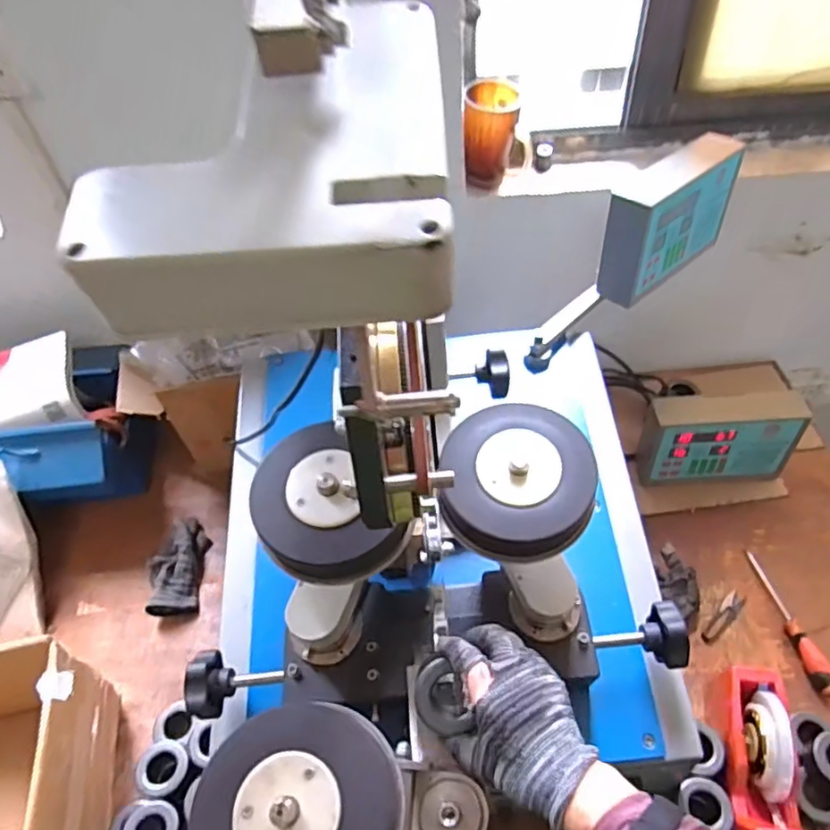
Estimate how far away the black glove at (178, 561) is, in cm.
95.6
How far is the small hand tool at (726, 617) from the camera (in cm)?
89.7
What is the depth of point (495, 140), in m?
0.840
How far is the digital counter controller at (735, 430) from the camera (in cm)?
98.6
